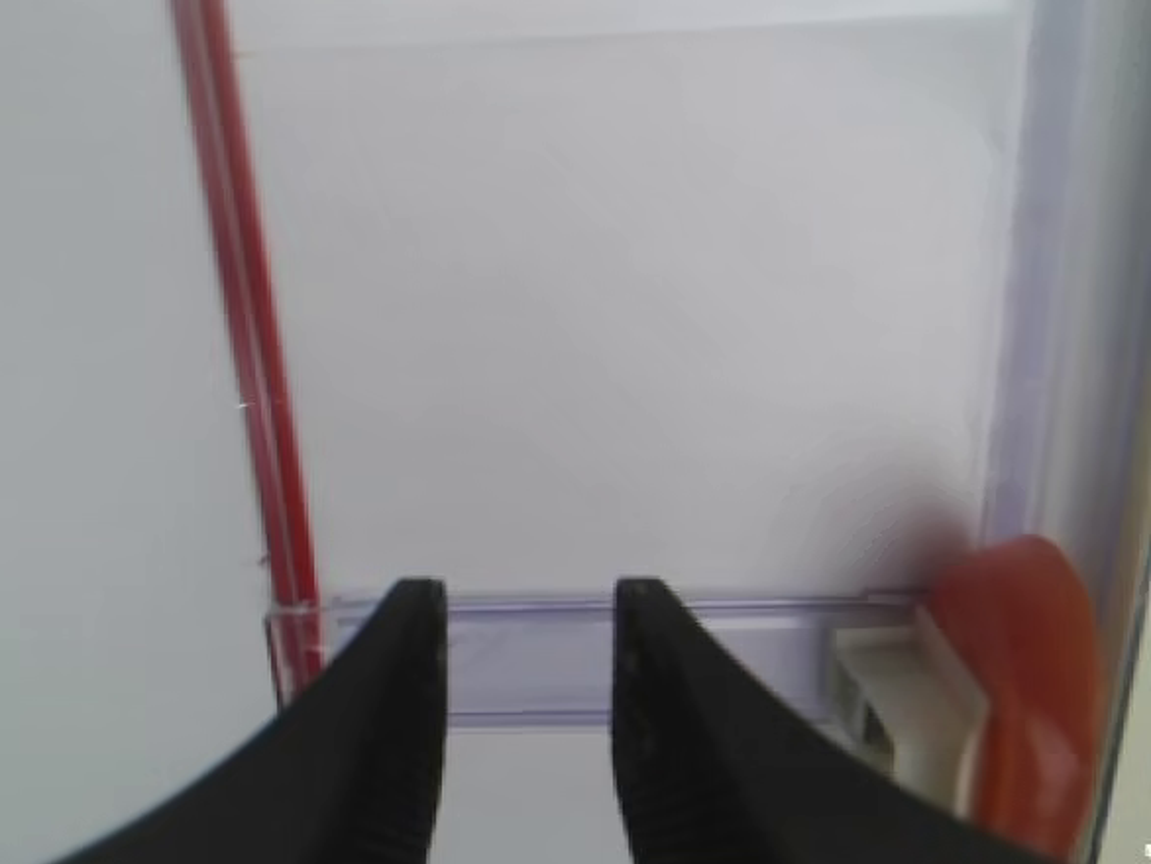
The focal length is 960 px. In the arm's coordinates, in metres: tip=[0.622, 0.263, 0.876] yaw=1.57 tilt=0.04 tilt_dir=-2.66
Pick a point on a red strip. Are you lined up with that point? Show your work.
Red strip: pixel (293, 519)
Spot straight below the gripper: (532, 402)
Error right in the image ≈ -0.056 m
Error up in the image ≈ -0.030 m
Image right, in the arm's axes = (cos(yaw), sin(yaw)) = (cos(1.57), sin(1.57)) = (0.001, 1.000)
Image up, in the arm's axes = (-sin(yaw), cos(yaw)) = (-1.000, 0.001)
Move = error right × image right + error up × image up = -0.056 × (0.001, 1.000) + (-0.030) × (-1.000, 0.001) = (0.030, -0.056) m
Target = tip + move = (0.622, 0.263) + (0.030, -0.056) = (0.652, 0.207) m
Length of the move = √(0.030² + (-0.056)²) = 0.064 m
Lined up (within 0.02 m)? 0.064 ≥ 0.02, so no
